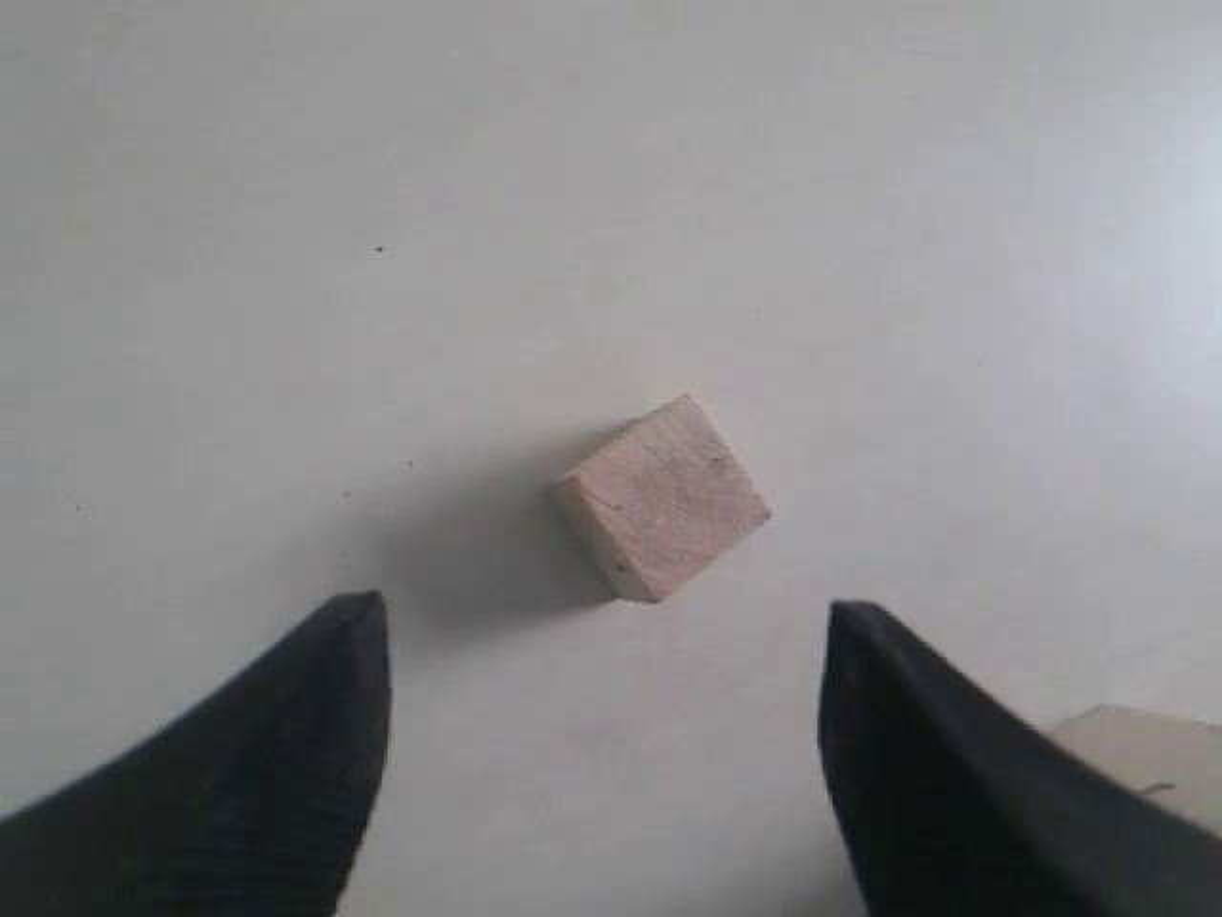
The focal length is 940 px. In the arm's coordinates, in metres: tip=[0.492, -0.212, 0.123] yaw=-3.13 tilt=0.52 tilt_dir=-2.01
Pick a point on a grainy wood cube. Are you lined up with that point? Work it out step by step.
Grainy wood cube: at (663, 497)
Where the gripper would land: (486, 586)
Gap right in the image ~ 0.039 m
Gap up in the image ~ 0.024 m
Image right, in the arm's axes = (cos(yaw), sin(yaw)) = (cos(-3.13), sin(-3.13)) = (-1.000, -0.012)
Image up, in the arm's axes = (-sin(yaw), cos(yaw)) = (0.012, -1.000)
Move = gap right * image right + gap up * image up = 0.039 * (-1.000, -0.012) + 0.024 * (0.012, -1.000) = (-0.039, -0.024) m
Goal = tip + move = (0.492, -0.212) + (-0.039, -0.024) = (0.453, -0.236) m
Length of the move = sqrt((-0.039)**2 + (-0.024)**2) = 0.046 m
Lined up (within 0.02 m)? 0.046 >= 0.02, so no
